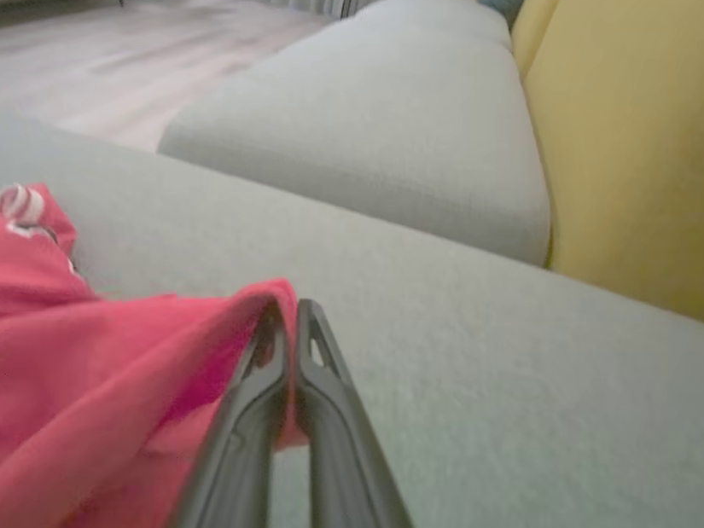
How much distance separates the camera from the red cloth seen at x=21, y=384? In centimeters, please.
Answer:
Estimated at 12.9cm.
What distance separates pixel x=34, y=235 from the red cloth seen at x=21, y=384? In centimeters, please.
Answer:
My estimate is 7.5cm.
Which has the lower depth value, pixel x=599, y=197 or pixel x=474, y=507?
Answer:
Pixel x=474, y=507, I think.
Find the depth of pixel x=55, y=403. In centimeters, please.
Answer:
Estimated at 12.9cm.
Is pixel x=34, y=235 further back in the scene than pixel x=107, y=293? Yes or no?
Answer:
No.
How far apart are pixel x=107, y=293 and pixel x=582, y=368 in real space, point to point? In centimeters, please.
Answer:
About 29.9cm apart.
